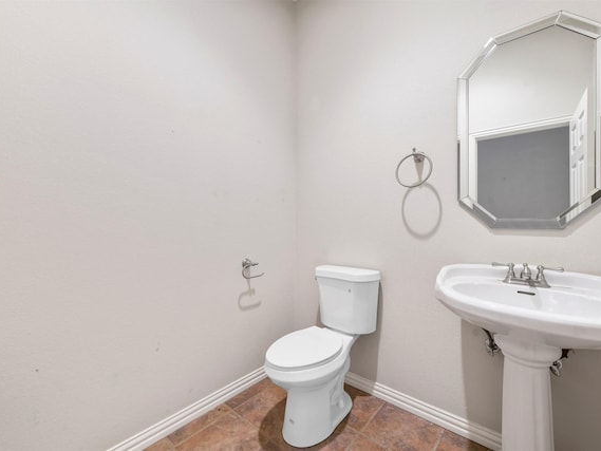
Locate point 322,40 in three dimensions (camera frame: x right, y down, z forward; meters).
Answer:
(0.15, -1.24, 1.76)

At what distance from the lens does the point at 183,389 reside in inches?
54.5

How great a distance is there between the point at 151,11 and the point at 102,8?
0.20 metres

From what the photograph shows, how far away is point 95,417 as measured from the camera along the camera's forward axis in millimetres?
1120

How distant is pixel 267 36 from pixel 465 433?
8.20ft

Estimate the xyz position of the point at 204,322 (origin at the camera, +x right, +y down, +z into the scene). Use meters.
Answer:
(-0.52, 0.53, 1.46)

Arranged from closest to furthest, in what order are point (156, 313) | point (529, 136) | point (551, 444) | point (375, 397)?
1. point (551, 444)
2. point (529, 136)
3. point (156, 313)
4. point (375, 397)

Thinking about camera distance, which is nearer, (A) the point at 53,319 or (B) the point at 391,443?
(A) the point at 53,319

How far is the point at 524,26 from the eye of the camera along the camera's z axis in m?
1.07

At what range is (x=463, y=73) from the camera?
1217 mm

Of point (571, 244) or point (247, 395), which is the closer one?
point (571, 244)

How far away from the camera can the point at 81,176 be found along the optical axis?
42.7 inches

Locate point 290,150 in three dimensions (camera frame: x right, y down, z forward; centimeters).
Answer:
(-6, -54, 191)

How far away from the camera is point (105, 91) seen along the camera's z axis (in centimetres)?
113

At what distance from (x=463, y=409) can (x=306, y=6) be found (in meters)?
2.59

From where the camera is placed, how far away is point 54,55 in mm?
1021

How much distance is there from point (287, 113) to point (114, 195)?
3.97ft

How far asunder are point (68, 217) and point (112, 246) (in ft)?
0.61

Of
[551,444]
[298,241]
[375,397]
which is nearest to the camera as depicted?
[551,444]

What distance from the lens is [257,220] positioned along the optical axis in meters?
1.71

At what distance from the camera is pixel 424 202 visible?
1353 millimetres

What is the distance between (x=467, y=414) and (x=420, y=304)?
0.53 m

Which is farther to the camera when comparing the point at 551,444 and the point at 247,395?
the point at 247,395
